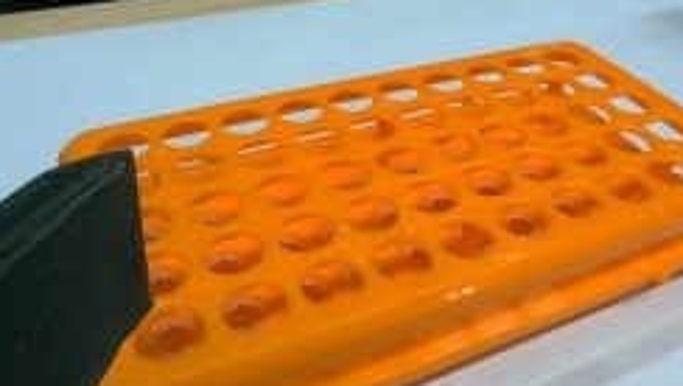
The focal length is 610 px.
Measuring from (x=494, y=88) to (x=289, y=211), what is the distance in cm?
11.7

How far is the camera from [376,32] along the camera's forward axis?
0.414m

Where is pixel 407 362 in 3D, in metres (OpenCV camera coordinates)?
(0.021, 0.052, 0.189)

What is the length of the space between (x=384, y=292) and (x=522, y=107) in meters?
0.119

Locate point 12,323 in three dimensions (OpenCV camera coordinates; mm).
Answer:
(-33, 13, 65)

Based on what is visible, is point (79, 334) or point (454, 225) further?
point (454, 225)

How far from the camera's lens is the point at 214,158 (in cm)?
22.6

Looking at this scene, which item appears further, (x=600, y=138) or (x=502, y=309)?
(x=600, y=138)

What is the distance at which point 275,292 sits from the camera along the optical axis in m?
0.178

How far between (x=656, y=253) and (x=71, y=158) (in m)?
0.214

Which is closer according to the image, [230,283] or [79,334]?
[79,334]

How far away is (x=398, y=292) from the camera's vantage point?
176mm

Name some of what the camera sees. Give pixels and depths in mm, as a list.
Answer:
- orange tube rack (407,222): 198 mm

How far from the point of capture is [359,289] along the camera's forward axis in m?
0.181

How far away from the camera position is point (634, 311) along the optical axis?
0.747 ft

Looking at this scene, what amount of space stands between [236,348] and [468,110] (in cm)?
14.4

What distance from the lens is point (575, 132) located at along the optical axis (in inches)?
9.39

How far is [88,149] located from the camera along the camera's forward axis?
226 millimetres
